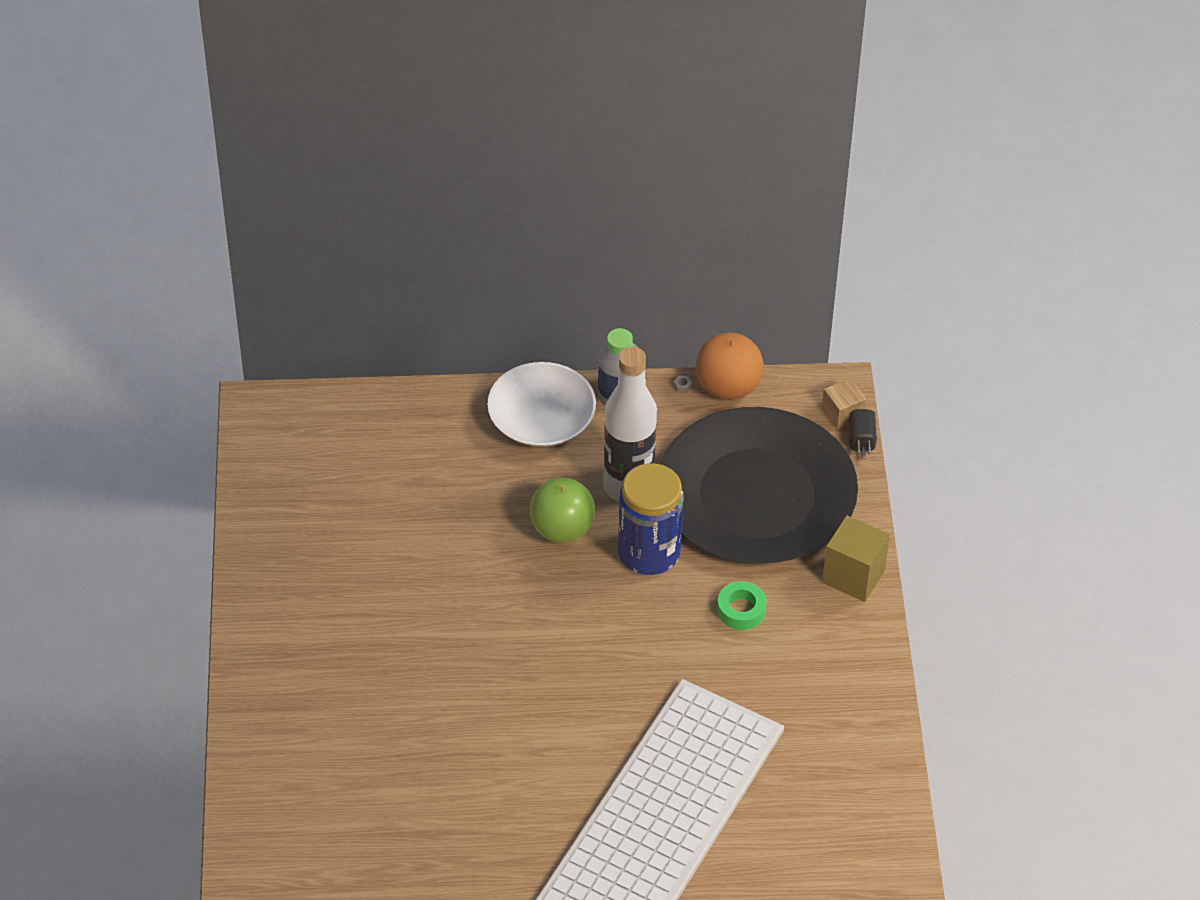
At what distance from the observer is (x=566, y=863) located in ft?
10.89

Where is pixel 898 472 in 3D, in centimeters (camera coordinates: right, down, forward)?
(44.7, 3.4, 461.0)

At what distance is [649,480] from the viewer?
11.513 ft

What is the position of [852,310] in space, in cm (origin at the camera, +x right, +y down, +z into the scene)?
(39.5, -21.8, 481.3)

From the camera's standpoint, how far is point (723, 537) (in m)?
3.61

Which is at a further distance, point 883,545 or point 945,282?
point 945,282

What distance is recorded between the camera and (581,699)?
3.47 m

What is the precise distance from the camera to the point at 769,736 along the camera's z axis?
342.7 centimetres

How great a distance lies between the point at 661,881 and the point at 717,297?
1141mm

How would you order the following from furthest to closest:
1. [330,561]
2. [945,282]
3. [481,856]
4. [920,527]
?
1. [945,282]
2. [920,527]
3. [330,561]
4. [481,856]

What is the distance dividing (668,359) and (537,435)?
64.1cm

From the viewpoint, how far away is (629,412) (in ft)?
11.59

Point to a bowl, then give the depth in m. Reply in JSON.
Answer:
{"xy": [541, 404], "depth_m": 3.739}

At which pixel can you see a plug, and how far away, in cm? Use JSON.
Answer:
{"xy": [862, 431], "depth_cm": 368.1}

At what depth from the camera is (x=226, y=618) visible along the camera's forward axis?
3537 millimetres

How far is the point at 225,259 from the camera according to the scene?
486.6cm

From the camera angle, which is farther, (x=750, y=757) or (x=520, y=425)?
(x=520, y=425)

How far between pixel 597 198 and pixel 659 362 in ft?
1.14

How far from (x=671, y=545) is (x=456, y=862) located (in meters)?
0.46
